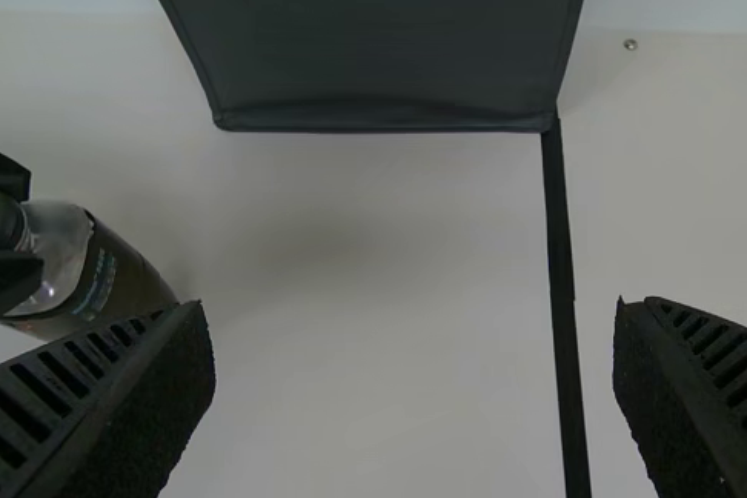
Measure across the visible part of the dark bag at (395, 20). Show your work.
Actual size ≈ 28.9 cm
Opposite edges: (171, 20), (577, 20)
Size in the image = 577 − 171 = 406 px
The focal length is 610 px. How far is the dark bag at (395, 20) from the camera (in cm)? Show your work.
Distance from the camera = focal length × actual size / size in the image = 610 × 28.9 / 406 = 43.4 cm
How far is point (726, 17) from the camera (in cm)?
58.2
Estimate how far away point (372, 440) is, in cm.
41.8
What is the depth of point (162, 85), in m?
0.54
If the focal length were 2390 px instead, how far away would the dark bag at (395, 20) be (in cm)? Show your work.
Distance from the camera = focal length × actual size / size in the image = 2390 × 28.9 / 406 = 170.1 cm
